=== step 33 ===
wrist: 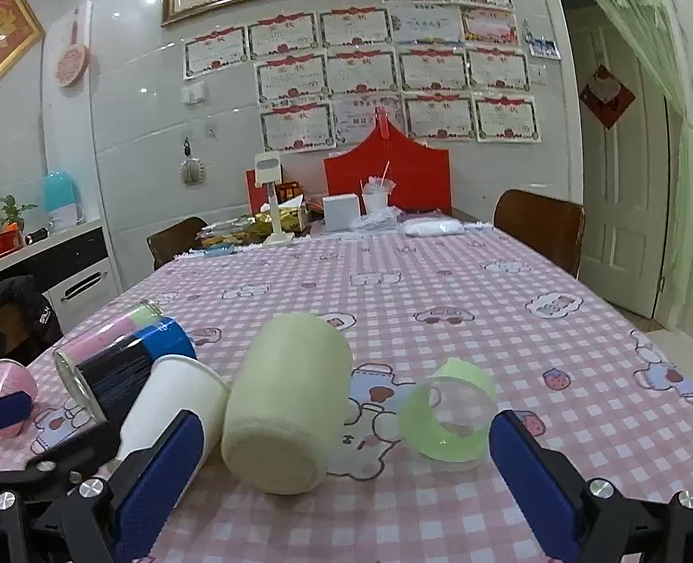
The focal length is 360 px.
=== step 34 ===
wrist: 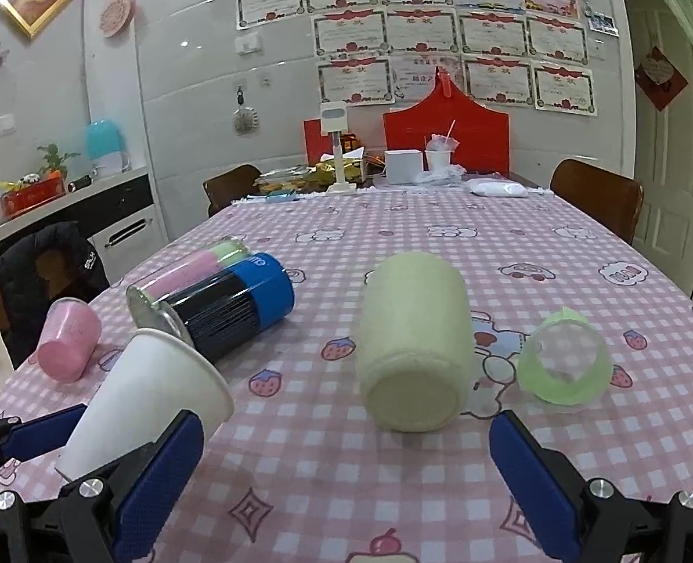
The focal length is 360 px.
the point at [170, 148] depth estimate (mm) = 1389
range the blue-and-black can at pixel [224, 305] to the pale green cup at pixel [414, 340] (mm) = 160
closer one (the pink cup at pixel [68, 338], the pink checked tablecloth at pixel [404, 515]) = pink checked tablecloth
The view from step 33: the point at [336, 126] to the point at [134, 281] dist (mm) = 1136
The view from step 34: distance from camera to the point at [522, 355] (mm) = 214
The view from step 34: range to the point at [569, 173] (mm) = 877
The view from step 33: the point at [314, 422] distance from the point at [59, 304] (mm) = 1418
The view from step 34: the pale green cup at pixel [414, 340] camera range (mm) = 178
